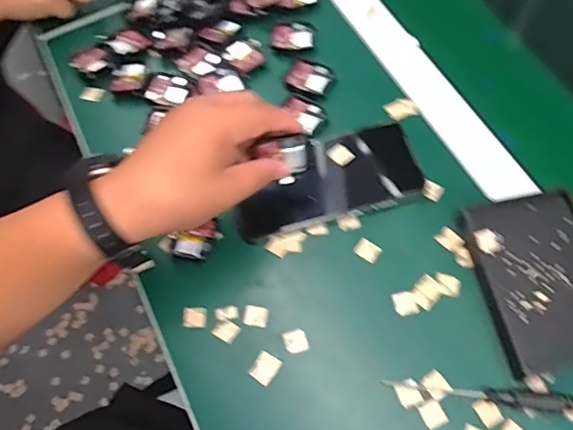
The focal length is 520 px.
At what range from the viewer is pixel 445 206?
450mm

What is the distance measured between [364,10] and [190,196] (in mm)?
319

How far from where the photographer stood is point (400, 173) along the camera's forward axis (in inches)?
18.01

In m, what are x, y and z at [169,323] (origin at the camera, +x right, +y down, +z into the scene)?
(-0.095, 0.088, 0.423)

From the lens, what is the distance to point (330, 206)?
17.83 inches

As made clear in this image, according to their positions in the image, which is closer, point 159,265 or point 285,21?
point 159,265

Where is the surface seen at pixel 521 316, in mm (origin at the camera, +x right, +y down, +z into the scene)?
(175, 76, 390)

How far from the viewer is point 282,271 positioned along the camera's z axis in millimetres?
437

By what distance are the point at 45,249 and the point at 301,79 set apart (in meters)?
0.281

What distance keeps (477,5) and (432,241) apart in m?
0.281

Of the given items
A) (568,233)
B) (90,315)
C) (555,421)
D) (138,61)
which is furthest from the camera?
(90,315)

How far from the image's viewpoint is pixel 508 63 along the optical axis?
564 millimetres

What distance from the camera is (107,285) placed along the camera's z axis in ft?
3.945

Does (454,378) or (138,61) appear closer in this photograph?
(454,378)

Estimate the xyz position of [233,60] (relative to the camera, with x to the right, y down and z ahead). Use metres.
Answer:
(-0.053, -0.156, 0.526)

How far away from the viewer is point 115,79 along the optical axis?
52.6cm

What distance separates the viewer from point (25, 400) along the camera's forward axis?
110.2 centimetres

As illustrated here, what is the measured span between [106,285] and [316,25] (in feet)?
2.874

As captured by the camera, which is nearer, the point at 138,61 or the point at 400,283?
the point at 400,283

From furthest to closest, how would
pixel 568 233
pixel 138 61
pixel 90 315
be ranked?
pixel 90 315
pixel 138 61
pixel 568 233

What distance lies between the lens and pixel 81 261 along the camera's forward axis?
1.232ft

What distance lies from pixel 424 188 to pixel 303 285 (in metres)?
0.134

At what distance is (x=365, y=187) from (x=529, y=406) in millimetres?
209
